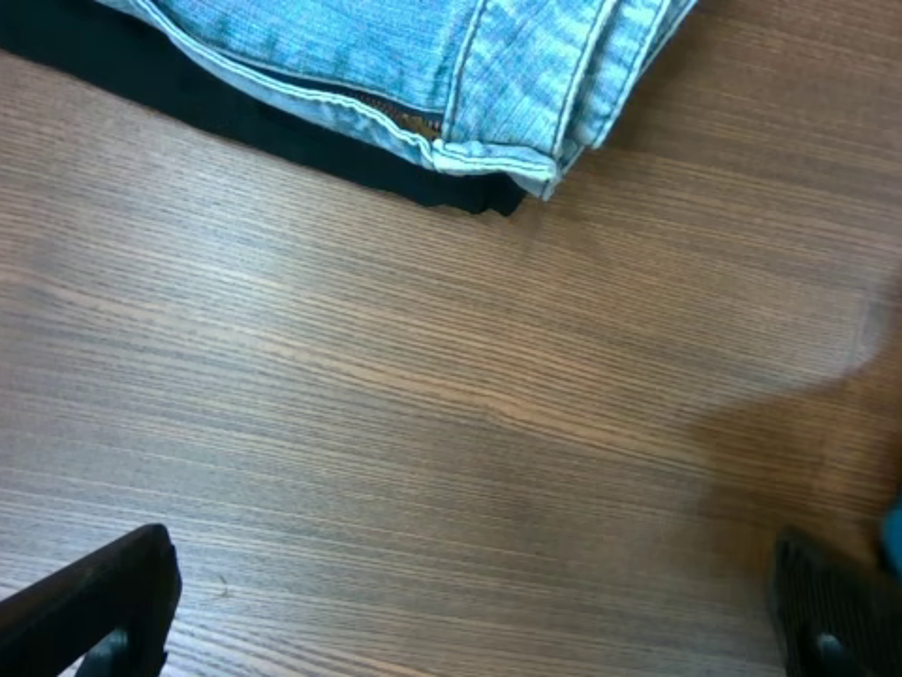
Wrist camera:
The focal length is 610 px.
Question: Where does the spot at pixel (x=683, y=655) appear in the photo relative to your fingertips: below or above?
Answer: The spot at pixel (x=683, y=655) appears below the fingertips in the photo.

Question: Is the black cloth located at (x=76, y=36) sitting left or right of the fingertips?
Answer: Should be left.

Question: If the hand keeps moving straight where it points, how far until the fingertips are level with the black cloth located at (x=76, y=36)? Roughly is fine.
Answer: Something like 0.20 meters.

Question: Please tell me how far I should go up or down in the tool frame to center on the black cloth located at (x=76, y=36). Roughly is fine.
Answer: Shift 0.08 meters up.

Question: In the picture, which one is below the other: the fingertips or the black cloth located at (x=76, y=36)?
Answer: In the picture, the fingertips are below the black cloth located at (x=76, y=36).

